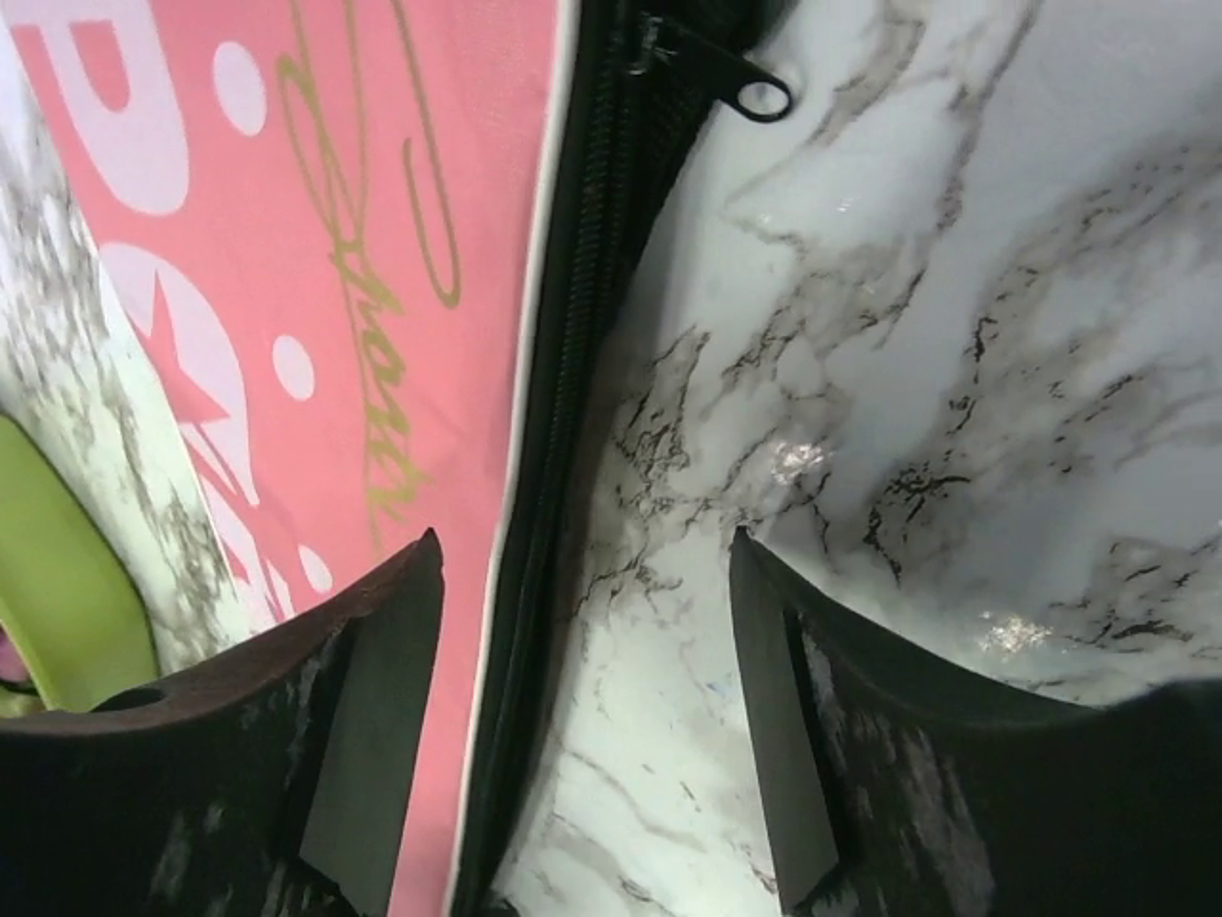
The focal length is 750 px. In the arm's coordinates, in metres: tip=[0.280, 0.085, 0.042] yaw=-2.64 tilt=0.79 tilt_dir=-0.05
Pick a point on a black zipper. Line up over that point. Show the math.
Black zipper: at (646, 67)
Where the gripper would land: (673, 502)
Offset right in the image ≈ 0.004 m
Offset up in the image ≈ 0.087 m
Image right, in the arm's axes = (cos(yaw), sin(yaw)) = (cos(-2.64), sin(-2.64)) = (-0.877, -0.481)
Image up, in the arm's axes = (-sin(yaw), cos(yaw)) = (0.481, -0.877)
Move = offset right · image right + offset up · image up = 0.004 · (-0.877, -0.481) + 0.087 · (0.481, -0.877) = (0.038, -0.078) m
New position = tip + move = (0.280, 0.085) + (0.038, -0.078) = (0.318, 0.007) m
Distance to move = √(0.038² + (-0.078)²) = 0.087 m
Lined up before the move (within 0.02 m)? 0.087 ≥ 0.02, so no
